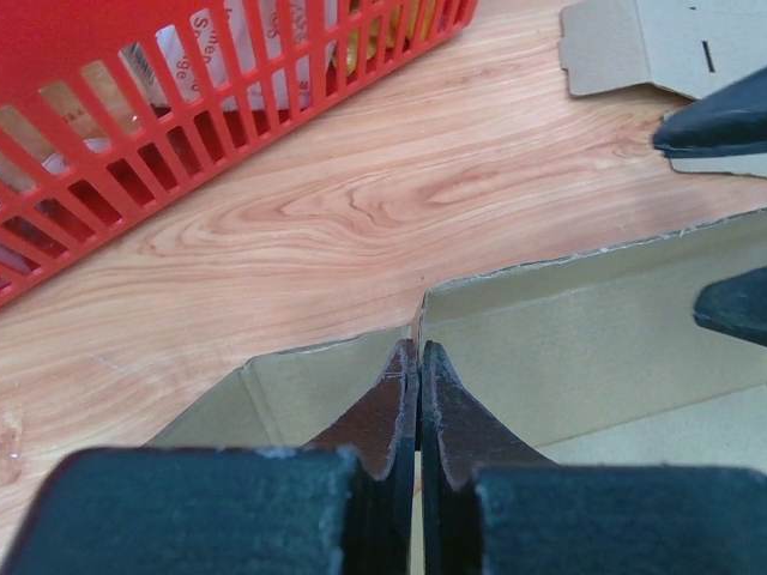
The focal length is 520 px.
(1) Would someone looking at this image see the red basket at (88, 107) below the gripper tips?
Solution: no
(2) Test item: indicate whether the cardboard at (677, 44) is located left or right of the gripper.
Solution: right
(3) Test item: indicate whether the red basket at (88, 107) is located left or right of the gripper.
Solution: left
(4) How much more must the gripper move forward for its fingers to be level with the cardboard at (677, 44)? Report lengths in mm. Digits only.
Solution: 271
